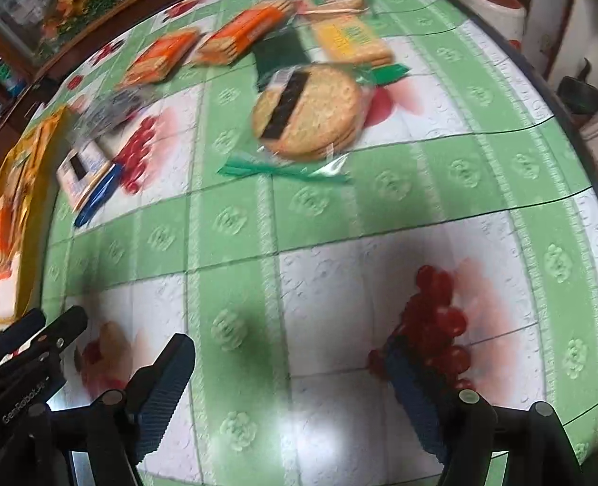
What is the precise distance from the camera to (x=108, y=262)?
185 millimetres

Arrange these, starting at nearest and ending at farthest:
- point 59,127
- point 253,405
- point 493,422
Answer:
point 493,422
point 253,405
point 59,127

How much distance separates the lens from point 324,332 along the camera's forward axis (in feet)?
0.45

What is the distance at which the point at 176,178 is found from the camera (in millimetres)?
196

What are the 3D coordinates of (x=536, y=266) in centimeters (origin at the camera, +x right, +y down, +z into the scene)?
(13.1, 1.1, 12.2)

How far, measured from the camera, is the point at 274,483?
113 mm

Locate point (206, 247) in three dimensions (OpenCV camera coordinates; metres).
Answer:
(-0.055, 0.003, 0.169)

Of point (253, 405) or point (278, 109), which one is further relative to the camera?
point (278, 109)

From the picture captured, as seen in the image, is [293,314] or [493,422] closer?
[493,422]

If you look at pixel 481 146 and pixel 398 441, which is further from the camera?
pixel 481 146

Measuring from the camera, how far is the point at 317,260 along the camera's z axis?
0.496ft

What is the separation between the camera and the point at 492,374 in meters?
0.11

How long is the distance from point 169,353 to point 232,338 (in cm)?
6.1

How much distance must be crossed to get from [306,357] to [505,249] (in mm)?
120

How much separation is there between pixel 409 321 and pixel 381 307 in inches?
0.60

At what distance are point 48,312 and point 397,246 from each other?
286mm

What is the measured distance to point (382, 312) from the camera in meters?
0.14

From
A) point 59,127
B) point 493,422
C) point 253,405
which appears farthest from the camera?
point 59,127

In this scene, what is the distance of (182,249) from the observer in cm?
17.2

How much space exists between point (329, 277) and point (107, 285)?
15.7 cm

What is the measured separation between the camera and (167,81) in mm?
256

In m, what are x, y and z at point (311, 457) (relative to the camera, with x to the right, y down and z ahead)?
(0.007, 0.105, 0.116)

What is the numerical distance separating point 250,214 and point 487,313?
142 mm
